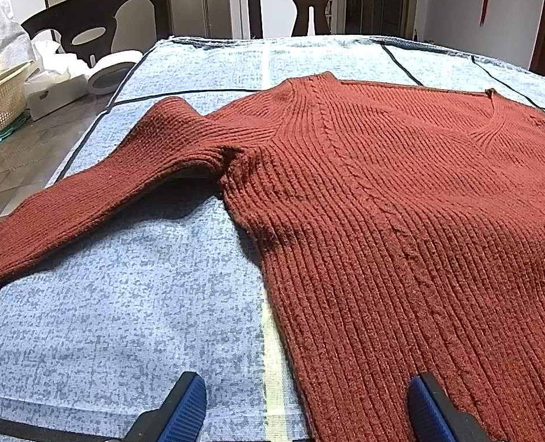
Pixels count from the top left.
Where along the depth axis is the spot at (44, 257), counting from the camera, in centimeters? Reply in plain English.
Seen from the camera, the spot at (44, 257) lies at a depth of 16.5 centimeters.
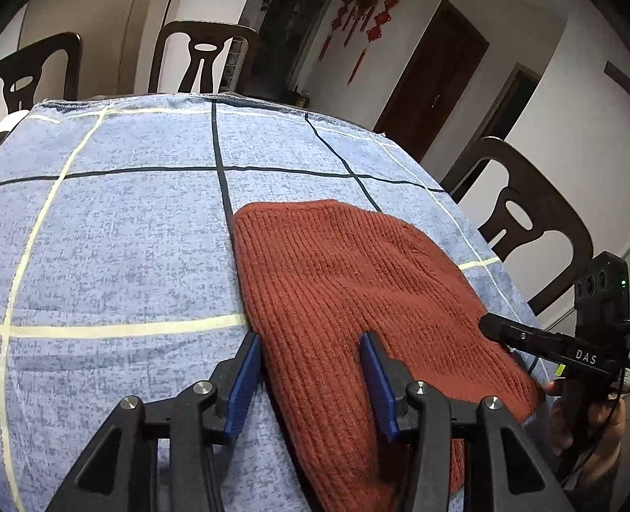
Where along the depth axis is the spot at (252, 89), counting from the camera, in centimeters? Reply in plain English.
Seen from the camera, the spot at (252, 89) lies at a depth of 262.3 centimeters.
